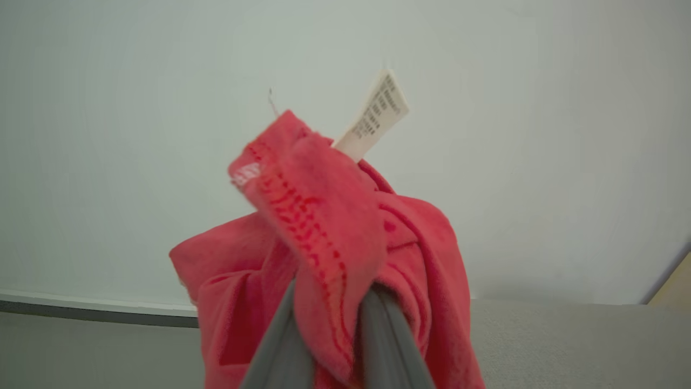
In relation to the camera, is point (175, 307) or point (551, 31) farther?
point (175, 307)

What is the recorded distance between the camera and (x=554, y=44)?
1.481 feet

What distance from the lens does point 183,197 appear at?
511mm

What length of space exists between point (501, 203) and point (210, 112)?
2.027 feet

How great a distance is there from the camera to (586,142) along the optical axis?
1.756 ft

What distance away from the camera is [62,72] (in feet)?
1.320

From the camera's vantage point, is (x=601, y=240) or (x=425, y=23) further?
(x=601, y=240)

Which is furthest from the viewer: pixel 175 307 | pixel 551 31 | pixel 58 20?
pixel 175 307

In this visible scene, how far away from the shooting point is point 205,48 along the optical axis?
1.359ft

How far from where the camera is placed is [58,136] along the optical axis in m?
0.440

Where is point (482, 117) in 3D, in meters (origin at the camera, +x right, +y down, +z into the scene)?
(0.268, -0.189, 0.499)

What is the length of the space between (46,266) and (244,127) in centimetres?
53.8

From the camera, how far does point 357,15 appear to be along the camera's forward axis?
41.5 centimetres

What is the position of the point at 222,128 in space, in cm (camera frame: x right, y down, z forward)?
(-21.5, -15.6, 46.7)

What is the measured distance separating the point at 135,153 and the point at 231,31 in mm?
275

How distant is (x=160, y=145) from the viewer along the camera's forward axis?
1.533 feet

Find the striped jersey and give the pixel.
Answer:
(324, 227)

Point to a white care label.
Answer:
(375, 116)

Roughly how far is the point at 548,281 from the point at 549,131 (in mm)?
414
